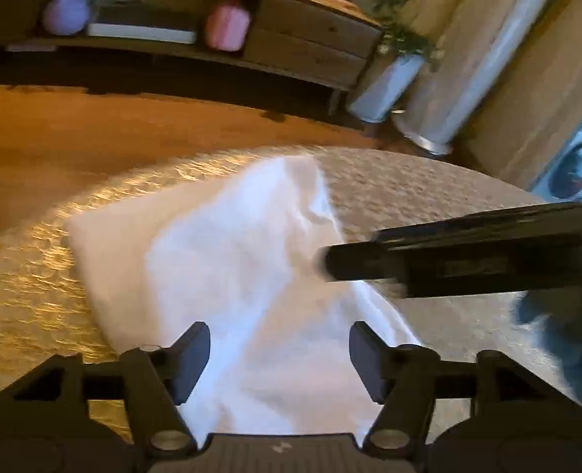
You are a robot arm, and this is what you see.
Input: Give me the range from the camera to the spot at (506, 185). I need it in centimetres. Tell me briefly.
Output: The spot at (506, 185) has a depth from the camera of 55.3 centimetres.
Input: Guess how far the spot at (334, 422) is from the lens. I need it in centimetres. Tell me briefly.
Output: The z-distance from the camera to the spot at (334, 422) is 18.8 centimetres.
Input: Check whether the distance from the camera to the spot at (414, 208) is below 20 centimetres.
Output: Nope
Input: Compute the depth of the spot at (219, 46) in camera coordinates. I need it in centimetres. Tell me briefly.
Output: From where the picture was taken, the spot at (219, 46) is about 122.6 centimetres away.
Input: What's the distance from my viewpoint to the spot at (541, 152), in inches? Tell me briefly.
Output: From the viewpoint of this photo, the spot at (541, 152) is 57.5 inches away.
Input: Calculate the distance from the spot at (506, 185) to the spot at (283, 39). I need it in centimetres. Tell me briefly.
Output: The distance separating the spot at (506, 185) and the spot at (283, 39) is roughly 102.0 centimetres.
